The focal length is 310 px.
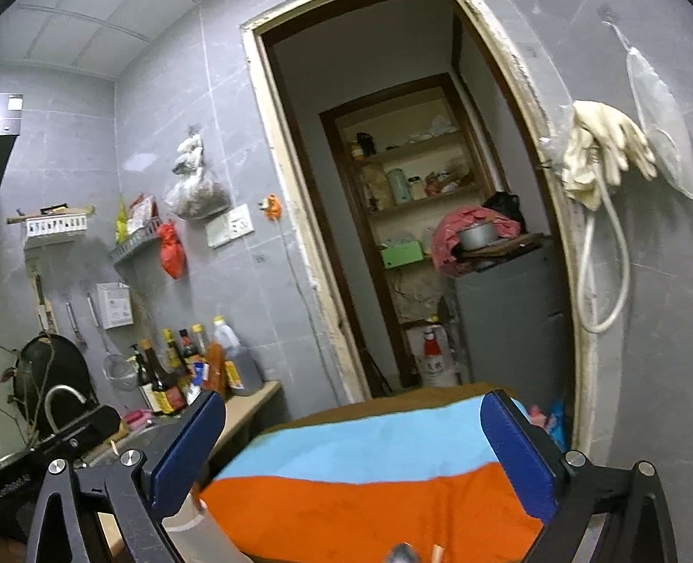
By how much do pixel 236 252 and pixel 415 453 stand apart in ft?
2.455

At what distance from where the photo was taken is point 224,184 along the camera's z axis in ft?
2.833

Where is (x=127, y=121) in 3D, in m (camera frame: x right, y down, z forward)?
(-0.975, -0.743, 0.962)

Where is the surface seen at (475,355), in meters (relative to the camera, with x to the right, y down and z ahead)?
(0.506, 0.283, 1.095)

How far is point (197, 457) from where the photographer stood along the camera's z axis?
0.077 meters

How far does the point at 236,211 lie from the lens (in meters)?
0.859

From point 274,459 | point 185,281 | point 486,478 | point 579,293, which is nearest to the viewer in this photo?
point 486,478

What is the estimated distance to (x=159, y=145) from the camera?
3.021 feet

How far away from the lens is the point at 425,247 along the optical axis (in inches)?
79.78

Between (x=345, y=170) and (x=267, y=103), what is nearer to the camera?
(x=267, y=103)

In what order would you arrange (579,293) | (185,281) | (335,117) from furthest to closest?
(335,117)
(185,281)
(579,293)

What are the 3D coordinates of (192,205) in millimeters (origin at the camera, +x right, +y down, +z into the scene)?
(-452, -231, 803)

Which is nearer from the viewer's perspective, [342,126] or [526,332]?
[526,332]

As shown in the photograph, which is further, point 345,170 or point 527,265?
point 345,170

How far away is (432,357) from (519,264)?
0.847 m

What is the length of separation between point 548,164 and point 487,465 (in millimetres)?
724

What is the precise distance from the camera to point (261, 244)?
2.828 ft

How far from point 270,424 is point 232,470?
1.724ft

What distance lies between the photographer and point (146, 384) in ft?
2.714

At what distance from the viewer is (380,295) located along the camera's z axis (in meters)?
2.080

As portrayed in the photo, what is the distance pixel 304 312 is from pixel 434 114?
1.794 metres

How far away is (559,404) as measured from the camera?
949mm

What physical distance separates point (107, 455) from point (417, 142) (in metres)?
2.270
